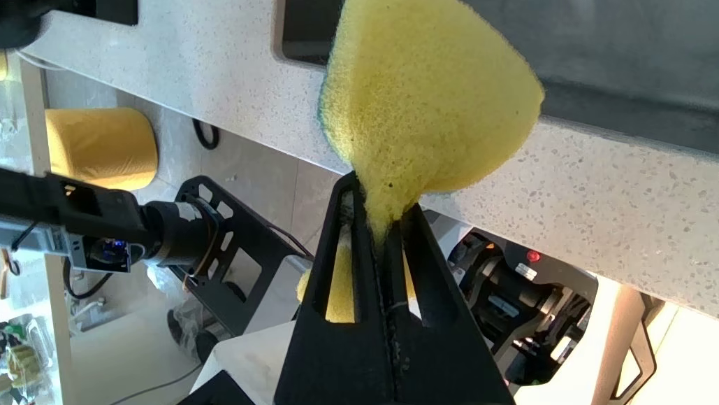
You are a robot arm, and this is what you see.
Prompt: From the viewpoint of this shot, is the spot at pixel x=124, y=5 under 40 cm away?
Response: nope

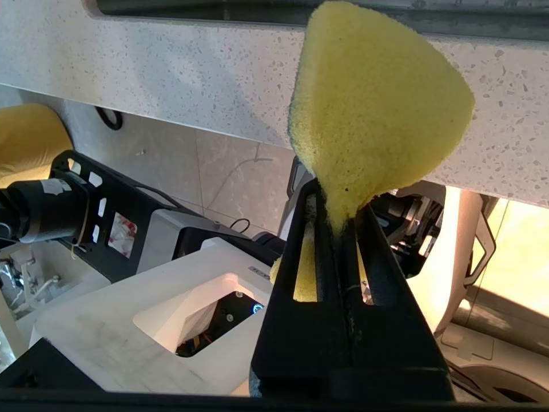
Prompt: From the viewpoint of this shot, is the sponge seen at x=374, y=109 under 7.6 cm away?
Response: nope

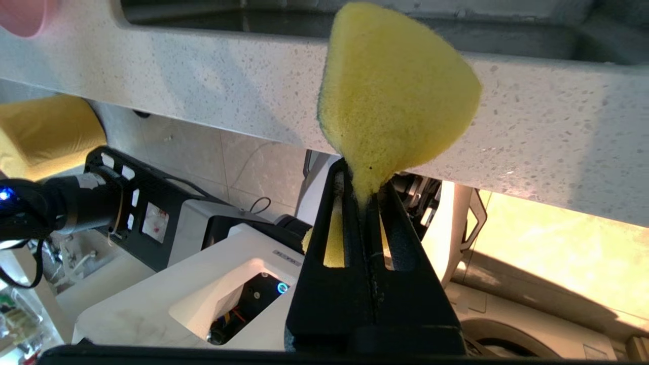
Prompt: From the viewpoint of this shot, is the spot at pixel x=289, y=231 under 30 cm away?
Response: nope

